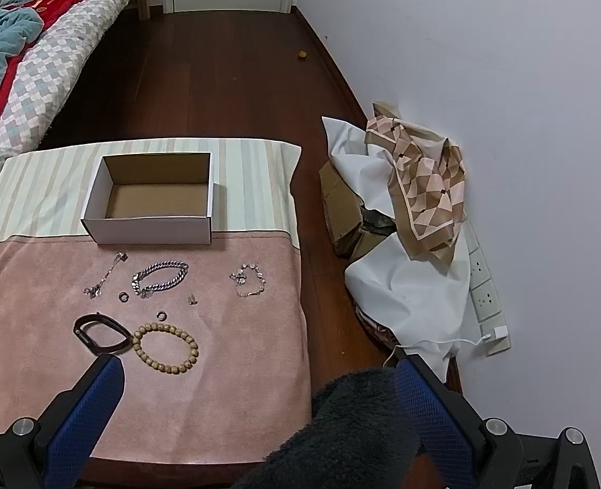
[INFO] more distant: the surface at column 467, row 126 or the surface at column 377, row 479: The surface at column 467, row 126.
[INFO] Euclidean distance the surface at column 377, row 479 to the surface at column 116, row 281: 16 inches.
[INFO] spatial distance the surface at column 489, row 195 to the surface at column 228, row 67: 52 inches.
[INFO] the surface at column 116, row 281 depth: 15 inches.
